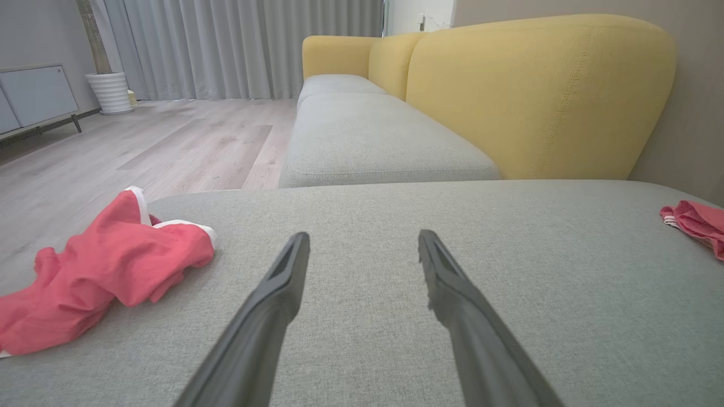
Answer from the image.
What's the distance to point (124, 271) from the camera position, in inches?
Somewhere near 9.1 inches.

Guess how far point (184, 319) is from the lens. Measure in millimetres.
That's 237 millimetres.

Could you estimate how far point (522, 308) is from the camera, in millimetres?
250 millimetres, roughly.

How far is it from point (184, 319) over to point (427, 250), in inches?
Approximately 9.5 inches.

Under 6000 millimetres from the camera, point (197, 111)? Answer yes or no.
yes

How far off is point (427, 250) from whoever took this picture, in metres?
Estimated at 0.095 metres.

